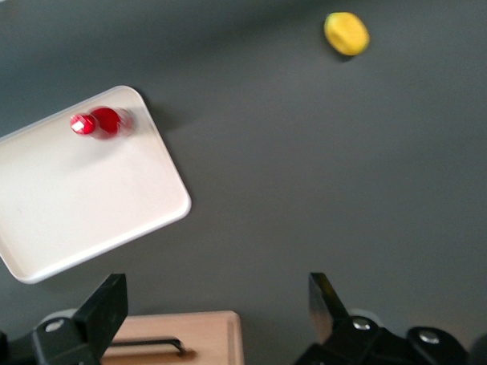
The bottle sideways from the fingers: how far? [inches] Positive means left.
Answer: +7
Vertical offset of the bottle w.r.t. gripper axis, tool frame. [inches] Count up as positive.
Answer: +3
Forward gap along the gripper's axis between gripper tips and the bottle? [inches]
Answer: 11
